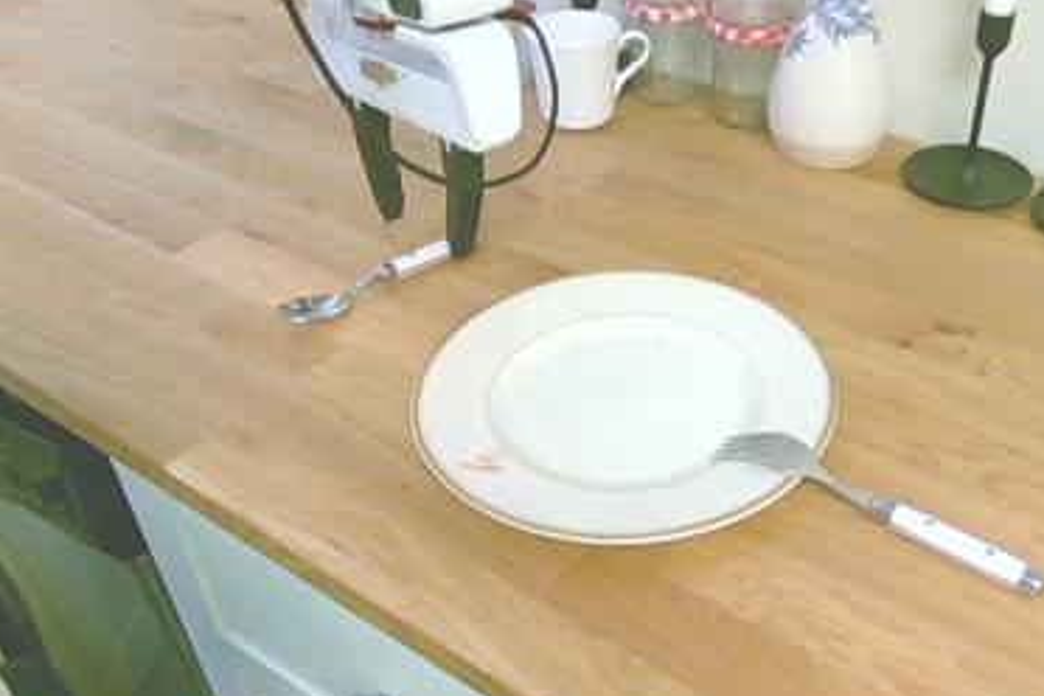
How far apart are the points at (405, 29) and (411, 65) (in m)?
0.038
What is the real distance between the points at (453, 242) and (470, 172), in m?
0.055
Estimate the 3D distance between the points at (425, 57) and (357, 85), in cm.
9.3
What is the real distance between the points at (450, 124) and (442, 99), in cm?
1.6
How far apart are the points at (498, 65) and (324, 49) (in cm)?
17.5
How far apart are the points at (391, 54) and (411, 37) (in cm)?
5.3
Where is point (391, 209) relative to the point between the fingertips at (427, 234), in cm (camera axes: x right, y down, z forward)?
-3.1, -2.1, 1.5
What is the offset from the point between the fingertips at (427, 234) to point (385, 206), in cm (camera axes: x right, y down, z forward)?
-3.4, -2.2, 1.1
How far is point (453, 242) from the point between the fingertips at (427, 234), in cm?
5.2
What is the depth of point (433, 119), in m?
0.712
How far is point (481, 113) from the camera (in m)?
0.681
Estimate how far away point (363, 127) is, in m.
0.798
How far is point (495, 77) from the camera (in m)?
0.679
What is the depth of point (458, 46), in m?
0.661
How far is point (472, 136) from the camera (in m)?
0.687
